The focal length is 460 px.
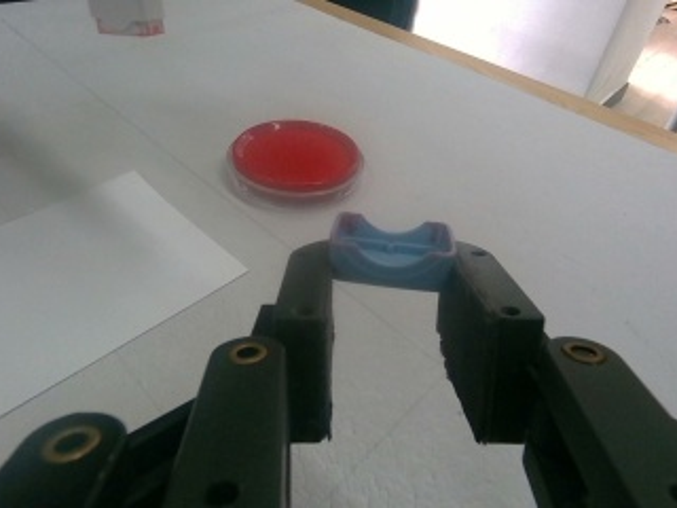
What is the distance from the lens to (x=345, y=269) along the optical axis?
83 mm

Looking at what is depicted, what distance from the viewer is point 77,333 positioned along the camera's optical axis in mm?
184

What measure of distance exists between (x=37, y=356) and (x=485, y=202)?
0.779 ft

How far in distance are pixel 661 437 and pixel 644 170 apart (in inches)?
13.33

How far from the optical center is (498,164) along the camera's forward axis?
31.1cm

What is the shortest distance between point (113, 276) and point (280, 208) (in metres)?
0.091

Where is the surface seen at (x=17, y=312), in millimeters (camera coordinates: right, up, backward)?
(-131, -24, -189)

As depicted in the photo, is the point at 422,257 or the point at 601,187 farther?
the point at 601,187

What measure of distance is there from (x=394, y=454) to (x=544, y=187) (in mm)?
211

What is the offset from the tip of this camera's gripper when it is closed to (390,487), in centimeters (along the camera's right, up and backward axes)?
(0.6, -7.1, -3.8)

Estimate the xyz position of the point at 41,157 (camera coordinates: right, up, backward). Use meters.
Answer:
(-0.174, 0.056, -0.270)

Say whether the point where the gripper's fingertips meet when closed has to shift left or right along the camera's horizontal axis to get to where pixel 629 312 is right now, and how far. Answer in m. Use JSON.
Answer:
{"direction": "right", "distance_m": 0.130}

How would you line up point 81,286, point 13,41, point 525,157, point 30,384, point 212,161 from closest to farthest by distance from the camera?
point 30,384 → point 81,286 → point 212,161 → point 525,157 → point 13,41

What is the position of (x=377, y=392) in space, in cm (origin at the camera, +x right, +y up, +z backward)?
(1.5, -5.3, -17.6)

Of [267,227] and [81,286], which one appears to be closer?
[81,286]

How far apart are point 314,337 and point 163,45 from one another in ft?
1.402

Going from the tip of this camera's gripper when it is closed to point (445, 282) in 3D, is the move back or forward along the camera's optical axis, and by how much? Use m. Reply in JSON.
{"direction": "back", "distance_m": 0.027}

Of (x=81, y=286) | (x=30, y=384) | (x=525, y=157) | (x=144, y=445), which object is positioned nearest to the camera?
(x=144, y=445)

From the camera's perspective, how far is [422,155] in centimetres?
31.1

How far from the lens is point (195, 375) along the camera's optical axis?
0.573 ft

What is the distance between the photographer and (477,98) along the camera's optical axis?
0.388 meters

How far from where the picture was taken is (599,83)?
1.577 metres

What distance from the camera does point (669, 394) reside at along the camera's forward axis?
0.610ft

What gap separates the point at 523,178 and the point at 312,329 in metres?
0.274

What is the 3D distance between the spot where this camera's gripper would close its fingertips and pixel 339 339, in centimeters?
8.6

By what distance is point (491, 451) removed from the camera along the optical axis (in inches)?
6.39

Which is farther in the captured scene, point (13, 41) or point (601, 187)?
point (13, 41)
